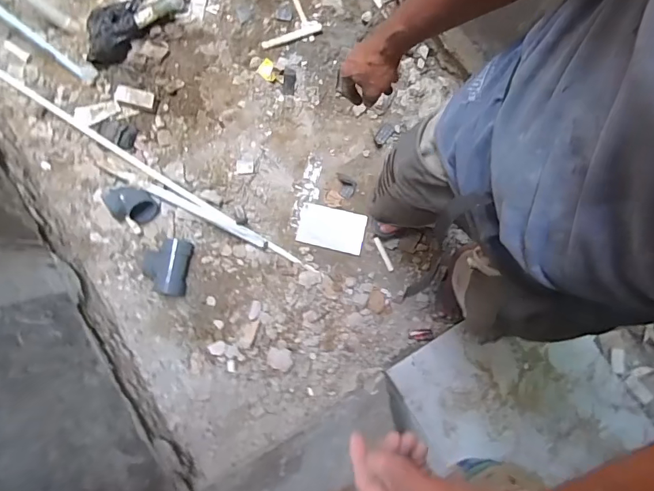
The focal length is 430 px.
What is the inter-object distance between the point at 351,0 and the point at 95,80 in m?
1.00

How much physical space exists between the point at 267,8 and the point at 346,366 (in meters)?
1.34

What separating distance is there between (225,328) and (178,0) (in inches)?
47.04

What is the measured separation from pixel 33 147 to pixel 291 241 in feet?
3.47

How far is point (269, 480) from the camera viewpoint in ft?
3.44

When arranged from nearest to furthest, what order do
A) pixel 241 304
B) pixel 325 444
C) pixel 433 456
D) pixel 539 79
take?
pixel 539 79 → pixel 325 444 → pixel 433 456 → pixel 241 304

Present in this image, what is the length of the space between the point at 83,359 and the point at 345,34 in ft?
4.49

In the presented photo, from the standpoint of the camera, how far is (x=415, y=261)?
1.44 metres

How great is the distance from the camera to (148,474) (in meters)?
1.22

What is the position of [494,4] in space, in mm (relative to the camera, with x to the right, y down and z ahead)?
(171, -246, 433)

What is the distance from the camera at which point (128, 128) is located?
1592 mm

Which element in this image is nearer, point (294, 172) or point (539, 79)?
point (539, 79)

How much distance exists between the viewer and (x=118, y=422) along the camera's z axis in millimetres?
1247

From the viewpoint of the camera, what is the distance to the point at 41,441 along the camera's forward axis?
0.99 meters

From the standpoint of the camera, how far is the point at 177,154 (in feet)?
5.11

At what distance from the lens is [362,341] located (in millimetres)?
1438

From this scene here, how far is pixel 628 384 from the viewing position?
1.38 m

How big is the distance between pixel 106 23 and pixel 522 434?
76.76 inches

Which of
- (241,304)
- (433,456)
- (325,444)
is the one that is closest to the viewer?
(325,444)

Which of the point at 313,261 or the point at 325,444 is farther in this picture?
the point at 313,261

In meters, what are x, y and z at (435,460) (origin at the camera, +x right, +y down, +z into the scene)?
(0.327, 0.648, 1.335)

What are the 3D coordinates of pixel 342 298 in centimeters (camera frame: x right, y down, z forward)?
(5.2, 17.6, 147.1)
